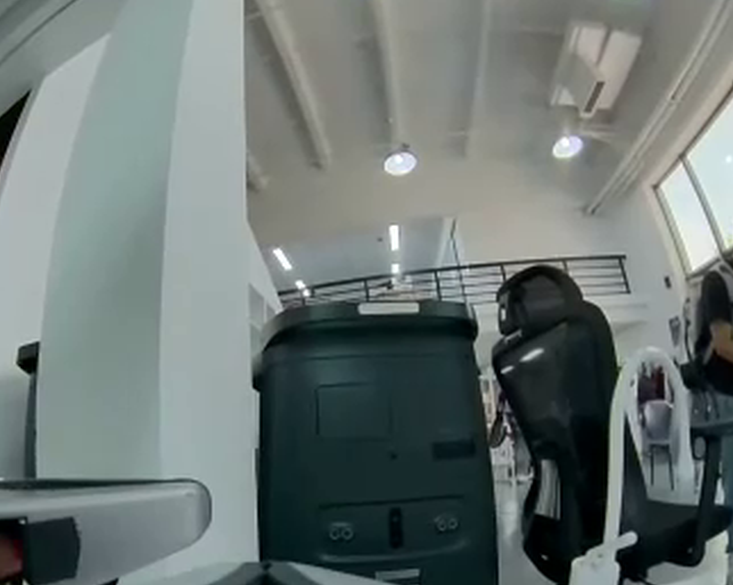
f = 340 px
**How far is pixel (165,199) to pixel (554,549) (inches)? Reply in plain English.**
The straight-line distance between pixel (165,199) and pixel (554,549) is 45.3 inches.

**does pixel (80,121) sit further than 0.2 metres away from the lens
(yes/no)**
yes

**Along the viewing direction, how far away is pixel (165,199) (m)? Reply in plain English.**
In this image, the depth of pixel (165,199) is roughly 0.350 metres.

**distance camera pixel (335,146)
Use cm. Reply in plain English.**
The depth of pixel (335,146) is 625.3 centimetres.

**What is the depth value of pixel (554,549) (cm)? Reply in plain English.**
From the viewpoint of this photo, pixel (554,549) is 75.1 centimetres away.

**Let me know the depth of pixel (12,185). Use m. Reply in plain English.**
The distance from the camera to pixel (12,185) is 0.838 metres.

